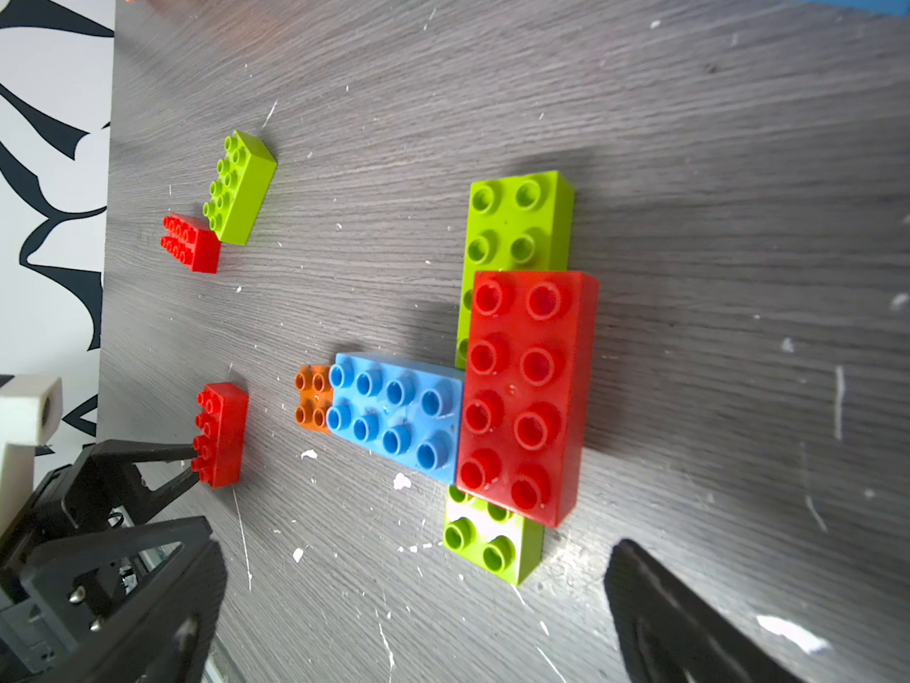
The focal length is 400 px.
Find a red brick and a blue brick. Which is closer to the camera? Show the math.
Red brick: at (527, 391), depth ≈ 11.2 cm
Blue brick: at (397, 421), depth ≈ 14.5 cm
Compare the depths: 11.2 < 14.5
Closer to the camera: red brick
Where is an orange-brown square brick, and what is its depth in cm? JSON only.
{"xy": [314, 406], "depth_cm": 20.6}
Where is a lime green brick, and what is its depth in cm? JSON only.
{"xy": [521, 220], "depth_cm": 13.1}
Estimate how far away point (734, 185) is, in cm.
11.2
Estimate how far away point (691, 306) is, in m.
0.118
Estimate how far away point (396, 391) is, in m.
0.143
